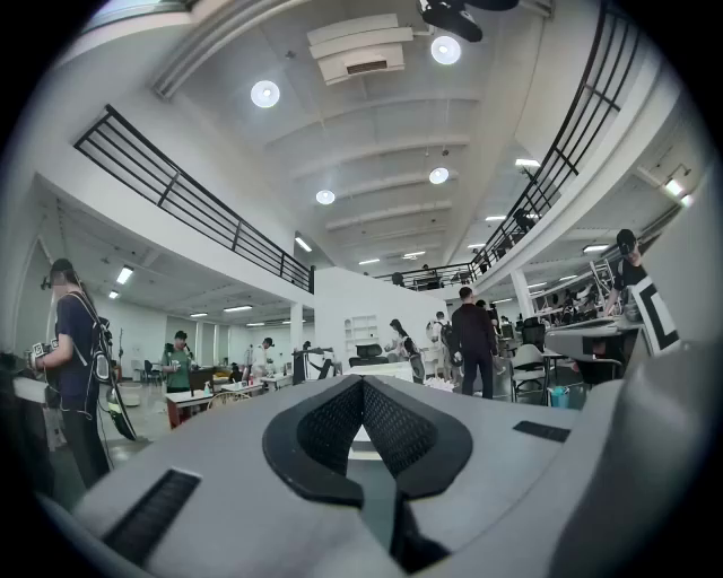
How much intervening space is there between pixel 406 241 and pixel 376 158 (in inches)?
193.03

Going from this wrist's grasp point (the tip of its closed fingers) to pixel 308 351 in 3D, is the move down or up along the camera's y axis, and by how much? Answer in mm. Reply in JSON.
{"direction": "down", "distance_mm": 1401}

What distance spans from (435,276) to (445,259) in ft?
10.319

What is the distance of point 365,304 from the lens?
5131 millimetres

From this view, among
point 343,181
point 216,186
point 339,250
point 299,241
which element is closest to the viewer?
point 216,186

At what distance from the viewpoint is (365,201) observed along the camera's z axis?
6401mm

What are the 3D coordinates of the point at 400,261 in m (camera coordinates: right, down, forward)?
(2.433, -1.812, 10.466)

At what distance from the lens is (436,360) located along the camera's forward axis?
4110mm

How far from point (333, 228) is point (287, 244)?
3.100 metres

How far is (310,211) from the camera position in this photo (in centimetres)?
619.2

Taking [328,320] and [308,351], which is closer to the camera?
[308,351]

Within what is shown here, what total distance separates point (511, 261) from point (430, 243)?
19.665 feet

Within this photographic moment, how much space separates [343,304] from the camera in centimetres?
527.4

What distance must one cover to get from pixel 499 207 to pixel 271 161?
8870mm

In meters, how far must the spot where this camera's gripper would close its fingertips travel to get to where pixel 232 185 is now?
4.677

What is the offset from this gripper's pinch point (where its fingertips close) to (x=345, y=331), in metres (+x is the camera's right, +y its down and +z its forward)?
(-0.508, 1.190, 4.895)

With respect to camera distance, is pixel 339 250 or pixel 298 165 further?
pixel 339 250

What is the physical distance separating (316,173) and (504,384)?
25.309 ft

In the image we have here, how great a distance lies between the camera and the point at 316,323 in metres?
5.340

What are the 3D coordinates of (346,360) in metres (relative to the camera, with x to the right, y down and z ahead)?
(-0.451, 2.058, 4.717)

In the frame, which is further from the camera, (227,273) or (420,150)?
(420,150)

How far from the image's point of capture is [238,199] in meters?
3.130

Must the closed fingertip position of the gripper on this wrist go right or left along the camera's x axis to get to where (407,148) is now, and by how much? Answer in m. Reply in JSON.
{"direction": "right", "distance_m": 1.355}

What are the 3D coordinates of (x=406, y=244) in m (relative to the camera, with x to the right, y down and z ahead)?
(2.482, -2.565, 9.188)

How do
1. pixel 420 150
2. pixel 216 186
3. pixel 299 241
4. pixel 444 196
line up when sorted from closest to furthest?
pixel 216 186, pixel 420 150, pixel 444 196, pixel 299 241

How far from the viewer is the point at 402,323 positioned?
480.5 centimetres

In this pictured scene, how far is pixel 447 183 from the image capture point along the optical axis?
18.208 feet
